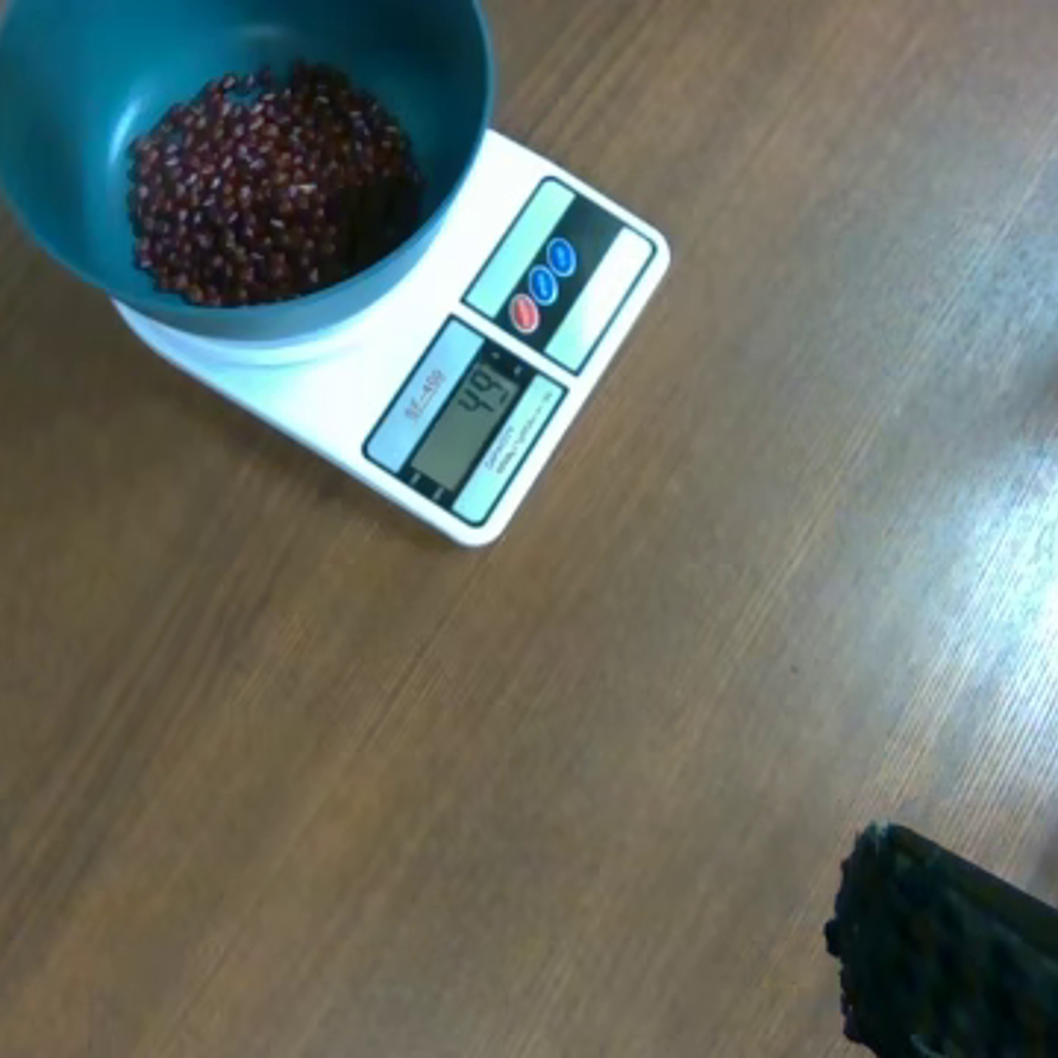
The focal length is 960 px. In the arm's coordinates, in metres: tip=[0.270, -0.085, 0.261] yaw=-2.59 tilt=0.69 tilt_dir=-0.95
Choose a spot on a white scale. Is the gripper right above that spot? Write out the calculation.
White scale: at (433, 392)
Where the gripper would land: (447, 787)
Error right in the picture ≈ -0.006 m
Error up in the picture ≈ 0.150 m
Picture right, in the arm's axes = (cos(yaw), sin(yaw)) = (cos(-2.59), sin(-2.59)) = (-0.852, -0.524)
Picture up, in the arm's axes = (-sin(yaw), cos(yaw)) = (0.524, -0.852)
Move = error right * picture right + error up * picture up = -0.006 * (-0.852, -0.524) + 0.150 * (0.524, -0.852) = (0.084, -0.125) m
New position = tip + move = (0.270, -0.085) + (0.084, -0.125) = (0.354, -0.210) m
Length of the move = sqrt(0.084^2 + (-0.125)^2) = 0.151 m
Lined up (within 0.02 m)? 0.151 >= 0.02, so no
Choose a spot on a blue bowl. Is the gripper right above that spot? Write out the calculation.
Blue bowl: at (101, 60)
Where the gripper would land: (447, 787)
Error right in the picture ≈ -0.129 m
Error up in the picture ≈ 0.263 m
Picture right, in the arm's axes = (cos(yaw), sin(yaw)) = (cos(-2.59), sin(-2.59)) = (-0.852, -0.524)
Picture up, in the arm's axes = (-sin(yaw), cos(yaw)) = (0.524, -0.852)
Move = error right * picture right + error up * picture up = -0.129 * (-0.852, -0.524) + 0.263 * (0.524, -0.852) = (0.248, -0.156) m
New position = tip + move = (0.270, -0.085) + (0.248, -0.156) = (0.518, -0.241) m
Length of the move = sqrt(0.248^2 + (-0.156)^2) = 0.293 m
Lined up (within 0.02 m)? 0.293 >= 0.02, so no
